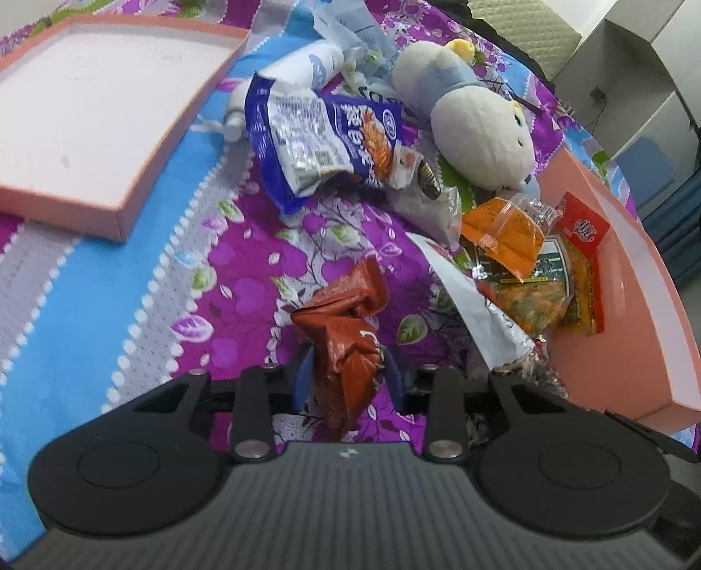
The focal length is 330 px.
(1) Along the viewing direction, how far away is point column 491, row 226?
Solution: Roughly 298 millimeters.
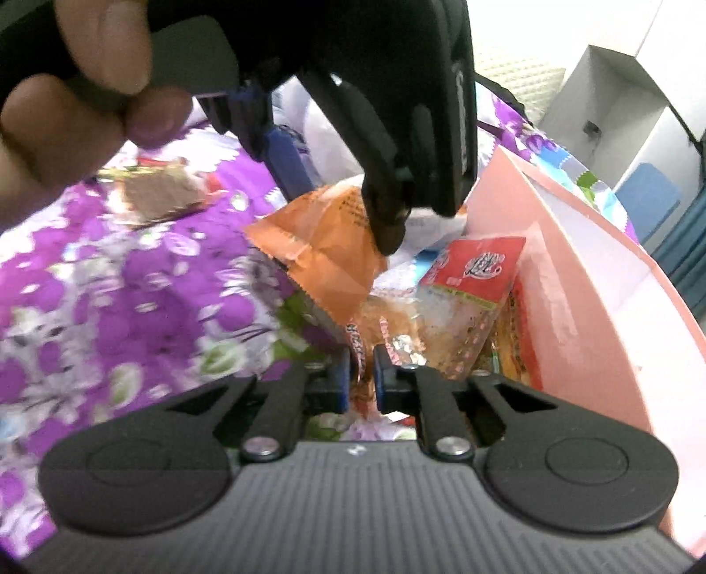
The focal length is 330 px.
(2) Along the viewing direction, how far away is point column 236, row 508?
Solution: Roughly 38 millimeters.
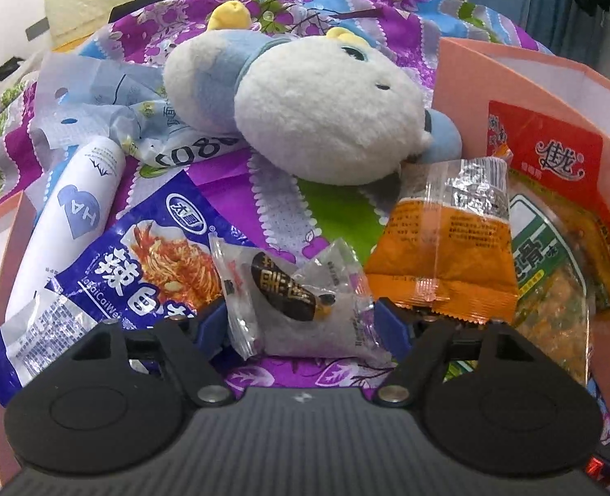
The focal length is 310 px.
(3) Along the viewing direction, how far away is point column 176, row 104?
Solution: Roughly 227 millimeters.
